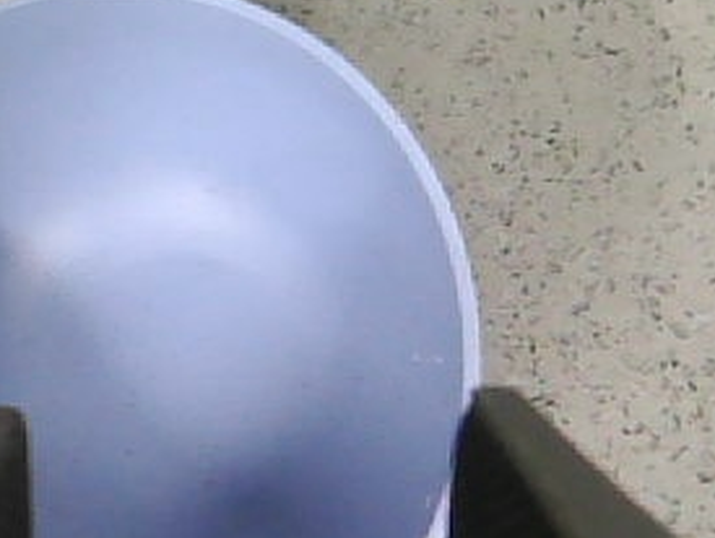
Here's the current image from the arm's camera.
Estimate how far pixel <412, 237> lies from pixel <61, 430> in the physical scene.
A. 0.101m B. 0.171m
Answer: A
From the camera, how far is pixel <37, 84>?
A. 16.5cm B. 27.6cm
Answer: B
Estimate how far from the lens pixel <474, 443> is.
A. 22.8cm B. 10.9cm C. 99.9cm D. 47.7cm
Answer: B
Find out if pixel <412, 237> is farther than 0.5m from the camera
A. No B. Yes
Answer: A
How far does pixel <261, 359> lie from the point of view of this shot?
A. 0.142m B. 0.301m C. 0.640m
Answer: B
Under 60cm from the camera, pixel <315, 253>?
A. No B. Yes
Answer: B
